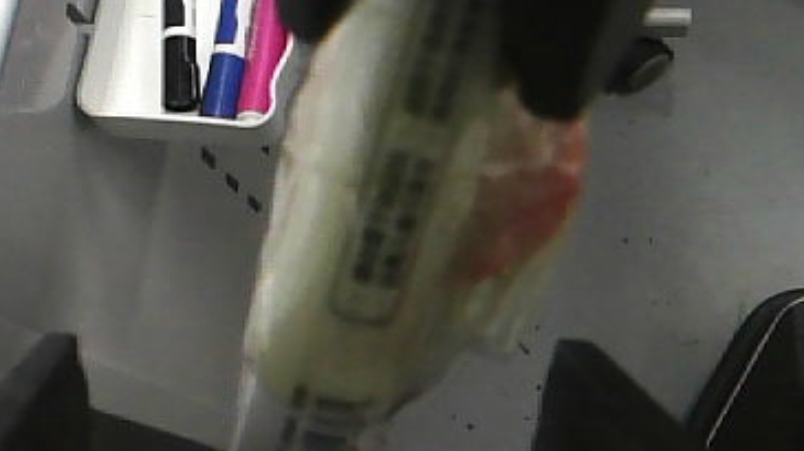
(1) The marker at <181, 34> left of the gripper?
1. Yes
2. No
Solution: 1
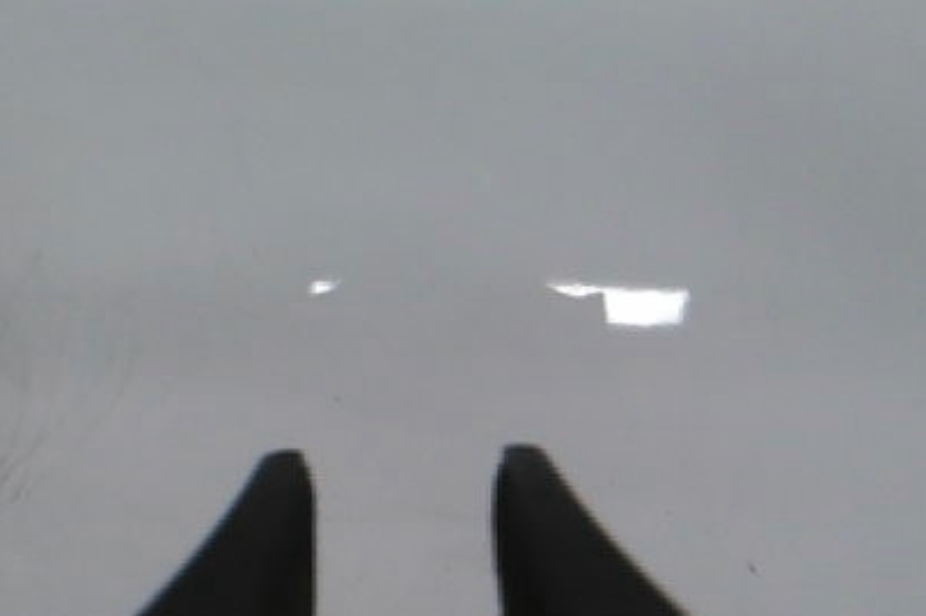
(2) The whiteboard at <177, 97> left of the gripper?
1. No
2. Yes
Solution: 2
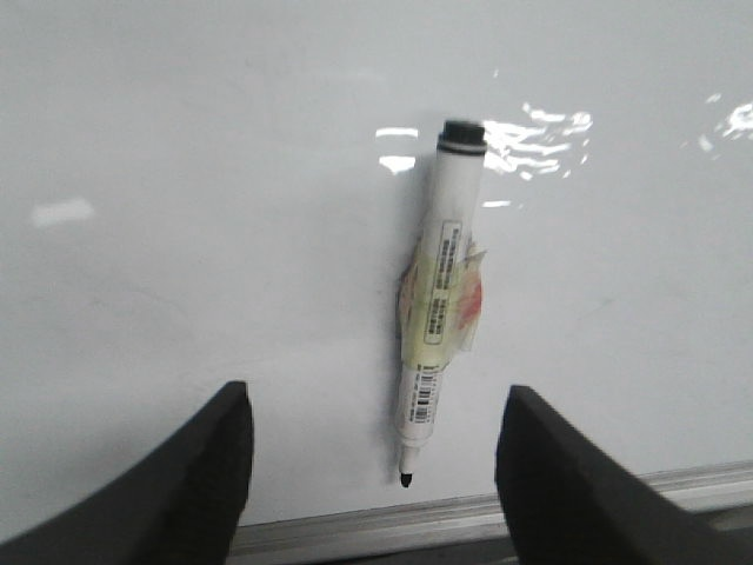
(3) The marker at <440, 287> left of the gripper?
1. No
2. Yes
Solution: 1
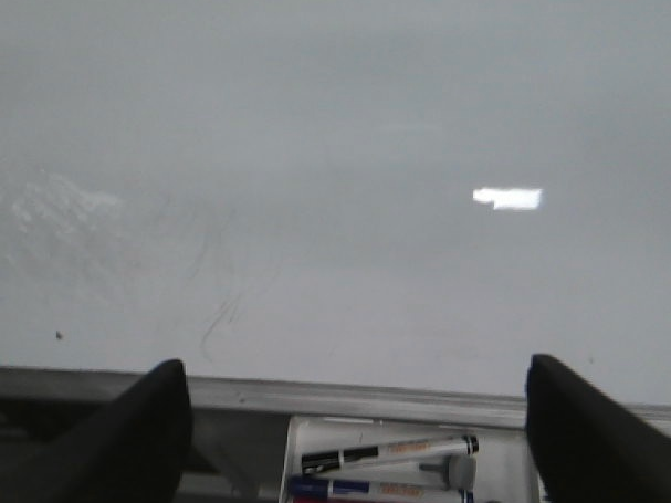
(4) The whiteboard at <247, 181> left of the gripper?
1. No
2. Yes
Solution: 2
